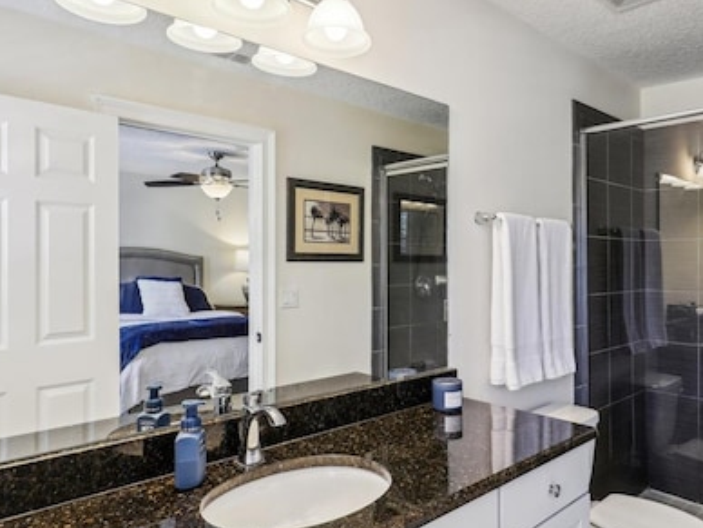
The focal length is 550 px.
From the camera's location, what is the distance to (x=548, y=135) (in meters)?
2.36

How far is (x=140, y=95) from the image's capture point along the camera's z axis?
1.27m

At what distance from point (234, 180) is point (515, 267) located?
111 cm

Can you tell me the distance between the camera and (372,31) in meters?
1.70

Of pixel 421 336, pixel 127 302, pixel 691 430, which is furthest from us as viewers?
pixel 691 430

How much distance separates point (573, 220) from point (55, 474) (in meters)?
2.24

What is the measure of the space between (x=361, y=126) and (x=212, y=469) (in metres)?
1.02

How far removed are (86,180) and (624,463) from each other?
2.65m

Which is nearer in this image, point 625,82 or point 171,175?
point 171,175

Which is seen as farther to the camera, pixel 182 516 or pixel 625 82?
pixel 625 82

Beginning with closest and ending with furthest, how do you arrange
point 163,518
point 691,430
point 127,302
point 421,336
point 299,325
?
point 163,518 < point 127,302 < point 299,325 < point 421,336 < point 691,430

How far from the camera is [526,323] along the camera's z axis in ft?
6.79

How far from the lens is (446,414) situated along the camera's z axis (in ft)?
5.53

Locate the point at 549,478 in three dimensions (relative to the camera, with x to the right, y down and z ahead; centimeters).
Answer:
(51, 54, 136)

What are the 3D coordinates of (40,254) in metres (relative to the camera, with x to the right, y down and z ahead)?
(-0.61, -0.02, 1.16)

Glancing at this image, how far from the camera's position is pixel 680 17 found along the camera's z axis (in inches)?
82.9

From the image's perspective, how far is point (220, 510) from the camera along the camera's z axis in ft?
3.76

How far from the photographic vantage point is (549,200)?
2.38 meters

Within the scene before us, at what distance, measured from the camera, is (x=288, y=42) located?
151 centimetres

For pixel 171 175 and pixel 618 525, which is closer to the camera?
pixel 171 175

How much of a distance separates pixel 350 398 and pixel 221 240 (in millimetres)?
579

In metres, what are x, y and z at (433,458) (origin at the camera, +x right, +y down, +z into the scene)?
(0.20, 0.46, 1.31)

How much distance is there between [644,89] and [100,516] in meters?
3.26
